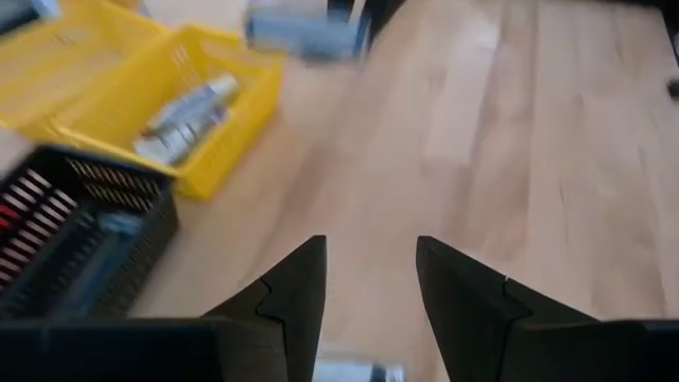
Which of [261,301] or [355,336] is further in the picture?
[355,336]

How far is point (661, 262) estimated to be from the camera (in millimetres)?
247

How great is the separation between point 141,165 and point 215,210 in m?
0.064

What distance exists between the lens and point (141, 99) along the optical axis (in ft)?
0.963

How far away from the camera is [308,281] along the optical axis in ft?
0.255

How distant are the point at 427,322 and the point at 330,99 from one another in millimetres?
227

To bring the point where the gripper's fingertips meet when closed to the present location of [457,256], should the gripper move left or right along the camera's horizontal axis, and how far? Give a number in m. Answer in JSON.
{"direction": "right", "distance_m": 0.019}

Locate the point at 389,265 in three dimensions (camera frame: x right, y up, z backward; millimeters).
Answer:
(34, -51, -245)

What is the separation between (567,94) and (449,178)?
179 mm

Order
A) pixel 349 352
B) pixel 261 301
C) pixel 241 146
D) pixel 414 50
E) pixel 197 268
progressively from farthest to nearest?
pixel 414 50, pixel 241 146, pixel 197 268, pixel 349 352, pixel 261 301

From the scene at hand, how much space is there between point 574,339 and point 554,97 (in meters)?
0.378

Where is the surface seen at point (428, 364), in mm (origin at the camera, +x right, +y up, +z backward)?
(53, -104, -209)

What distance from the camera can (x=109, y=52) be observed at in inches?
14.41

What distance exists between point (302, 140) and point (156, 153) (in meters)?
0.122

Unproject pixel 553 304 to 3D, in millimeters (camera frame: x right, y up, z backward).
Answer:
(39, -20, -63)

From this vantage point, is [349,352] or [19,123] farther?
[19,123]

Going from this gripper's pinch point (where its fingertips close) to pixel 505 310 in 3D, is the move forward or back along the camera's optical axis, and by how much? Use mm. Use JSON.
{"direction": "back", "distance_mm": 49}

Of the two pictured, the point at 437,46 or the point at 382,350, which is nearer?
the point at 382,350

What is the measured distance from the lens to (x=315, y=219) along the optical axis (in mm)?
266

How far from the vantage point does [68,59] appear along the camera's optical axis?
34.0 cm

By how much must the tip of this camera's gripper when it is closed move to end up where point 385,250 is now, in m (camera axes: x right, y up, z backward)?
(0.022, -0.022, -0.142)

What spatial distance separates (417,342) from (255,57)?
0.884 ft

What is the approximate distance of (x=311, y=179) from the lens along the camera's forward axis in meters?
0.287

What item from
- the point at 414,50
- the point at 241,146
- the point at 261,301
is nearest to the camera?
the point at 261,301

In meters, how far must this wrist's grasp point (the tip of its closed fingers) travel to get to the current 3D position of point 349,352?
0.130

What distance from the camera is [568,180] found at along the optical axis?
0.288 meters

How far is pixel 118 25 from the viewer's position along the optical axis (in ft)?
1.133
